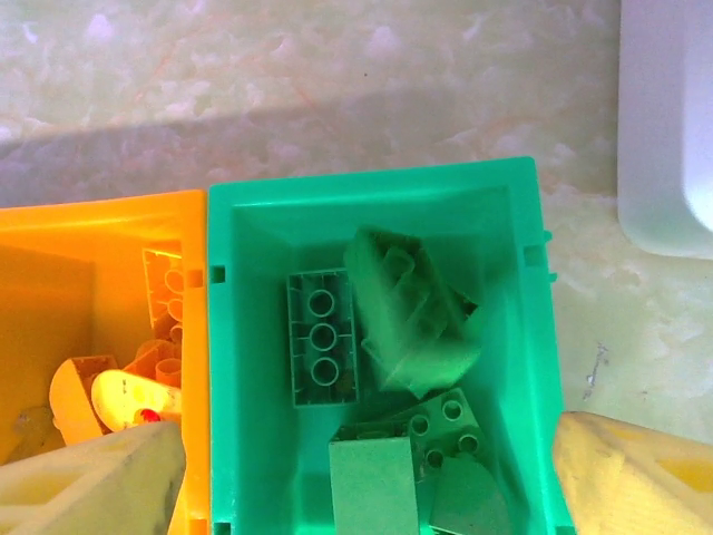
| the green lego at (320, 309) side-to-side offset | Left 2.1 cm |
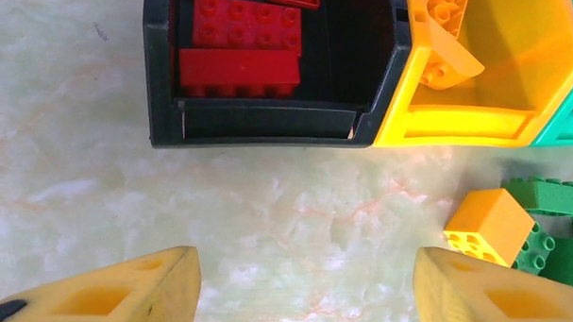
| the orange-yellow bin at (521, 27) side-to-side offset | Right 14.4 cm |
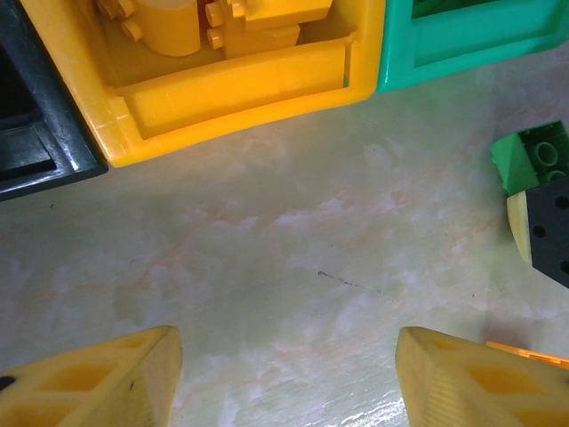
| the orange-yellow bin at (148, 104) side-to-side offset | Left 5.2 cm |
